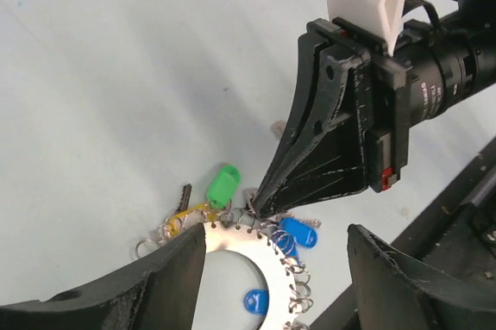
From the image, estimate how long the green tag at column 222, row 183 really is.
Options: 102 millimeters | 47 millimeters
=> 47 millimeters
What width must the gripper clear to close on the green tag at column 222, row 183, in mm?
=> 24 millimeters
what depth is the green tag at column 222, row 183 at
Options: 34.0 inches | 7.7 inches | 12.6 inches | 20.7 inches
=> 12.6 inches
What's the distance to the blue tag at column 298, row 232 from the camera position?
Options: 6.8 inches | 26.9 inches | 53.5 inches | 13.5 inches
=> 13.5 inches
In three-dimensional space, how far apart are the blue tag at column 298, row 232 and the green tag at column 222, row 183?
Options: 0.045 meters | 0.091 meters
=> 0.091 meters
